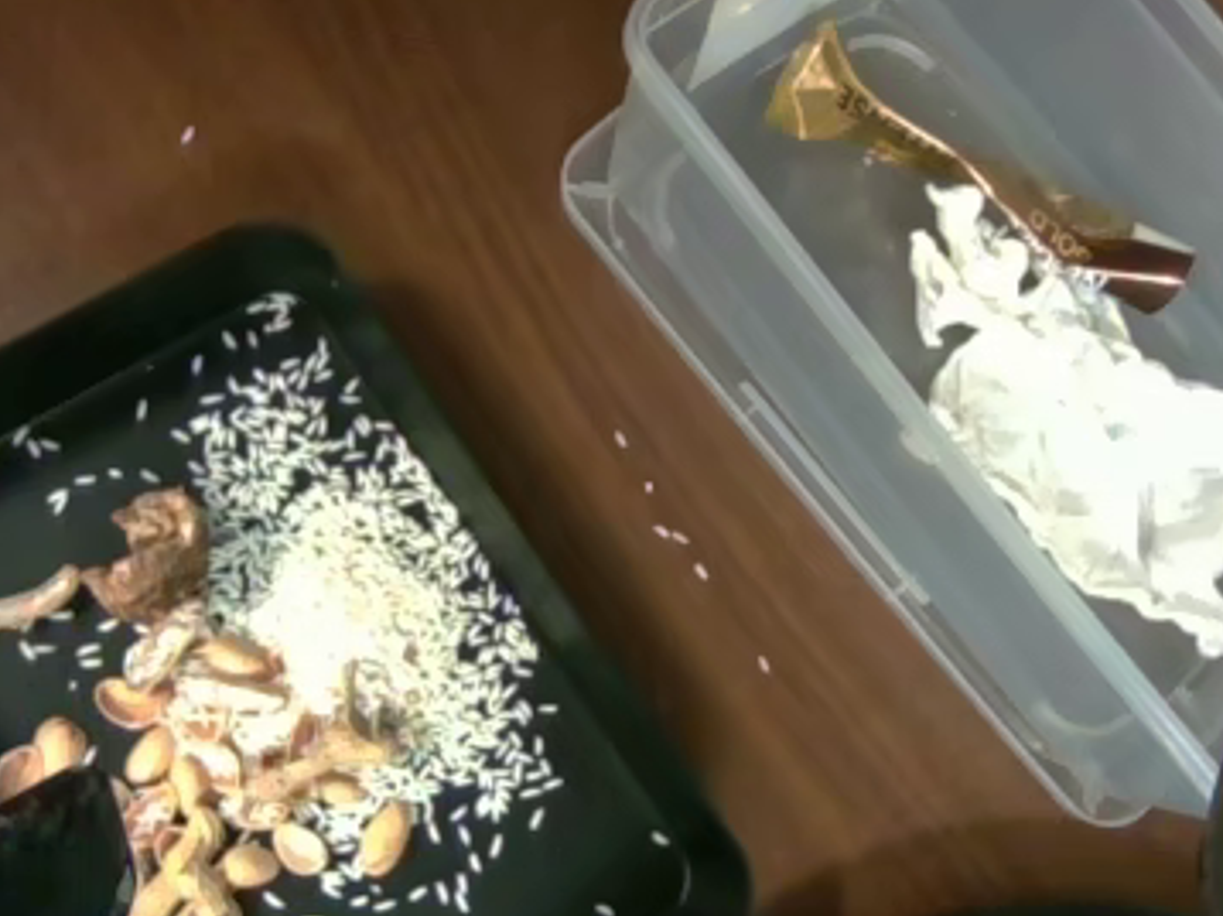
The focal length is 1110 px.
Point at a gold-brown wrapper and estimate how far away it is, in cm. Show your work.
Pixel: (828, 107)
Endpoints: (790, 66), (1165, 303)
Size in pixels = sqrt((1165 - 790)^2 + (303 - 66)^2) = 444 px
Physical size: about 17.0 cm
Distance from the camera = focal length * physical size / size in pixels = 1110 * 17.0 / 444 = 42.5 cm
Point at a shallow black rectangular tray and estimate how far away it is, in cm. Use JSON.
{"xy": [100, 381], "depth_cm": 35.9}
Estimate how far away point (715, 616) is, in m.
0.392
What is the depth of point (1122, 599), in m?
0.414
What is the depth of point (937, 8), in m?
0.462
